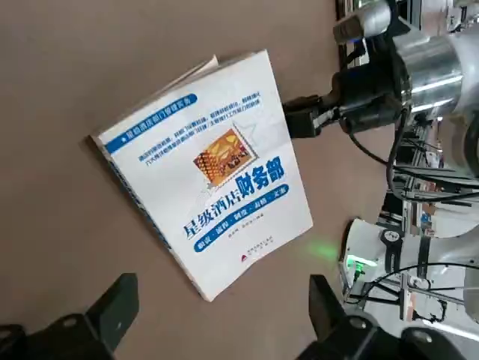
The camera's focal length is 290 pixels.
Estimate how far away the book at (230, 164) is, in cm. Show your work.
Physical size ≈ 16.8 cm
Endpoints: (149, 220), (286, 127)
Size in pixels = √((286 - 149)² + (220 - 127)²) = 166 px
Distance = focal length · physical size / size in pixels = 290 · 16.8 / 166 = 29.3 cm
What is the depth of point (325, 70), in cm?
57.4
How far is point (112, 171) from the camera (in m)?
0.25
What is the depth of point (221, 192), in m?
0.30
